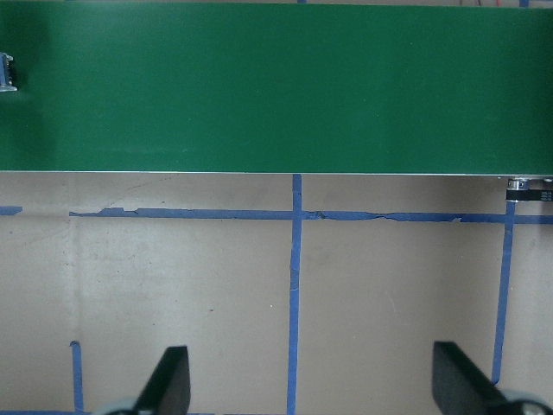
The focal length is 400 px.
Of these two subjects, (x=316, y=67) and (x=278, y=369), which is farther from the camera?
(x=278, y=369)

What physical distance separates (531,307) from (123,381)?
47.6 cm

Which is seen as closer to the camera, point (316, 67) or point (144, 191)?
point (316, 67)

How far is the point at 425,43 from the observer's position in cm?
35.9

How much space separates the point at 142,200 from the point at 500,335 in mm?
434

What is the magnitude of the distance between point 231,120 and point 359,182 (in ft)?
0.530

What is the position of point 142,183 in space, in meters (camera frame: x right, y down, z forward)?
(-0.148, -0.026, 0.437)

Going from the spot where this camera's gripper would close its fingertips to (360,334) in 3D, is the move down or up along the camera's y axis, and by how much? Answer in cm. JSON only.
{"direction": "down", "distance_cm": 8.7}

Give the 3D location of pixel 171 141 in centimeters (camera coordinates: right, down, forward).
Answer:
(-9.6, -6.0, 36.2)

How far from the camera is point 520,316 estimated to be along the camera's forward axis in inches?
18.09

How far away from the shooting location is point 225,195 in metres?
0.439

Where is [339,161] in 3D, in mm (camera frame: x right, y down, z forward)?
(55, -42, 364)

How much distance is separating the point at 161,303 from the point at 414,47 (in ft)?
1.209

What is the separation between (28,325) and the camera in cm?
45.2

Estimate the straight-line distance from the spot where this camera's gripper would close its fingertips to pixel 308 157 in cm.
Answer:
22.9

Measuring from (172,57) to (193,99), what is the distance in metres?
0.041

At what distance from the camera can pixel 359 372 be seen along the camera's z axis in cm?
46.4

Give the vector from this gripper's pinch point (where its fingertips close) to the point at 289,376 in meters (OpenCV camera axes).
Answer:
(0.001, 0.137, 0.303)

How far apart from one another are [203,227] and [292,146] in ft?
0.480

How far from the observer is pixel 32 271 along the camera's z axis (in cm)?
44.5

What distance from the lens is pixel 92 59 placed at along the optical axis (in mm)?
357

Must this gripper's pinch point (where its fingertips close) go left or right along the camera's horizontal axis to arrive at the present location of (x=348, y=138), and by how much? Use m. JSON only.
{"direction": "right", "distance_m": 0.052}

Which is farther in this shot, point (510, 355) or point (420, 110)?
point (510, 355)

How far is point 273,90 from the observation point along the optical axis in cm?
36.1

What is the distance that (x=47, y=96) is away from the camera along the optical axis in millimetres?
359
